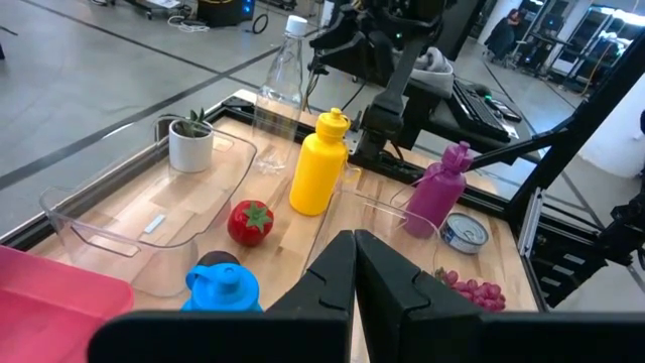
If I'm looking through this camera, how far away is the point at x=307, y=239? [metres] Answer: approx. 0.546 m
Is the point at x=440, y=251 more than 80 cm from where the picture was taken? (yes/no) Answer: no
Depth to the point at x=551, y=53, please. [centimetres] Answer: approx. 469.0 cm
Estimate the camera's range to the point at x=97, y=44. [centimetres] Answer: approx. 297.6 cm
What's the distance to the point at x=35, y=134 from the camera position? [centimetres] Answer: approx. 184.1 cm
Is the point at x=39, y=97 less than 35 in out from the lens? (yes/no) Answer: no
